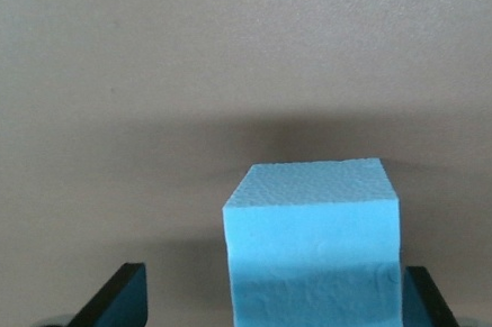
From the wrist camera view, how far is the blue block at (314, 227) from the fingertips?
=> About 1.6 in
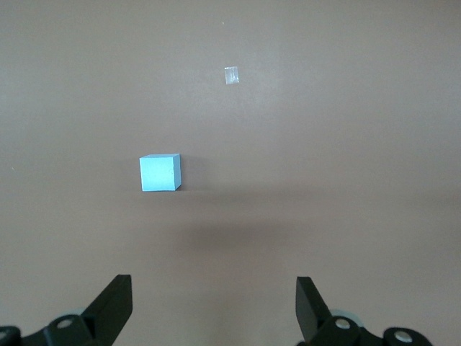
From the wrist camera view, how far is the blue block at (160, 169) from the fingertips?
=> About 14.0 in
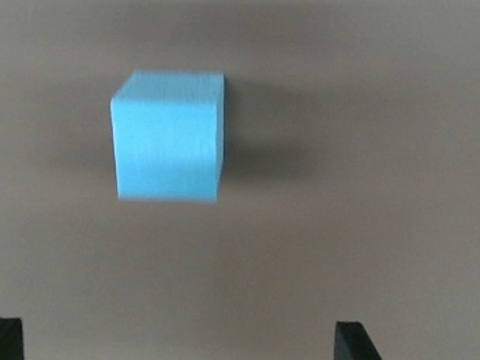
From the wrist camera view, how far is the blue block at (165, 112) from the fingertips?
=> About 5.6 in
